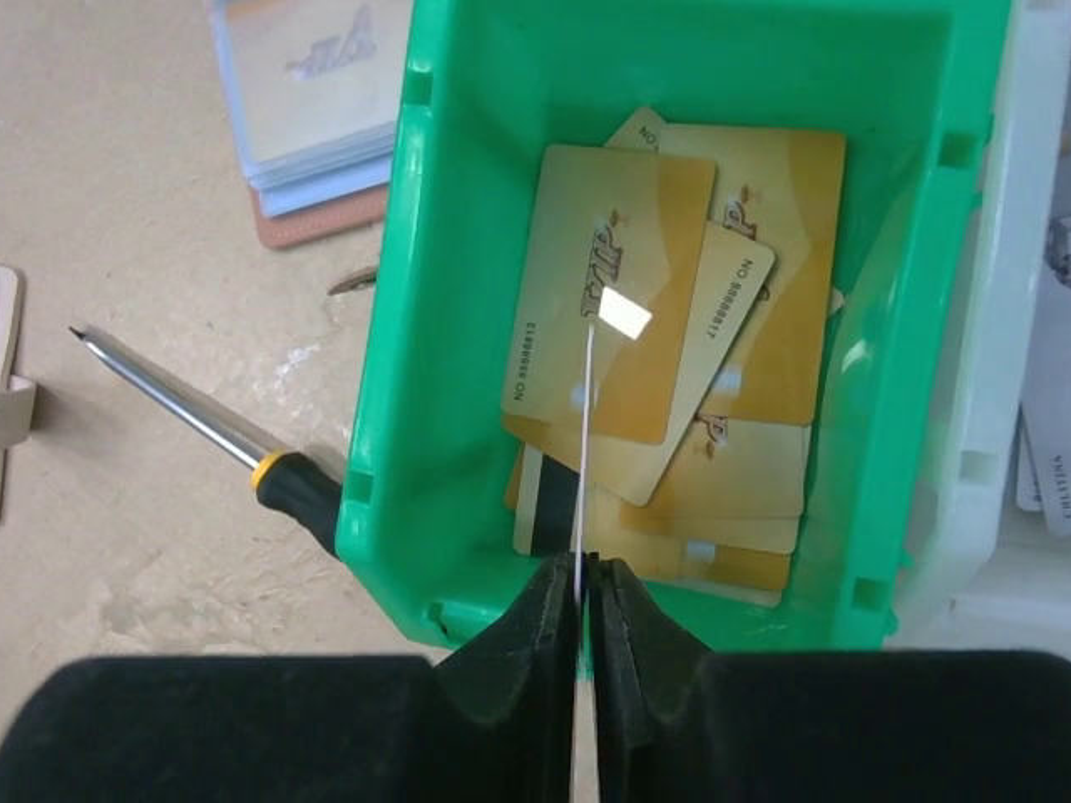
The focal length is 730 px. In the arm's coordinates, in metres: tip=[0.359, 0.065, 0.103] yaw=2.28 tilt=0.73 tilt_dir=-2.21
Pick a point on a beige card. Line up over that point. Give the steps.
Beige card: pixel (623, 199)
Spot straight below the gripper: (634, 470)
Offset right in the picture: about -0.004 m
Offset up in the picture: about 0.083 m
Picture right, in the arm's axes = (cos(yaw), sin(yaw)) = (cos(2.28), sin(2.28)) = (-0.651, 0.759)
Picture up, in the arm's axes = (-sin(yaw), cos(yaw)) = (-0.759, -0.651)
Move = offset right * picture right + offset up * picture up = -0.004 * (-0.651, 0.759) + 0.083 * (-0.759, -0.651) = (-0.060, -0.057) m
New position = tip + move = (0.359, 0.065) + (-0.060, -0.057) = (0.299, 0.008) m
Distance to move = sqrt((-0.060)^2 + (-0.057)^2) = 0.083 m
Lined up to begin with (within 0.02 m)? 0.083 >= 0.02, so no
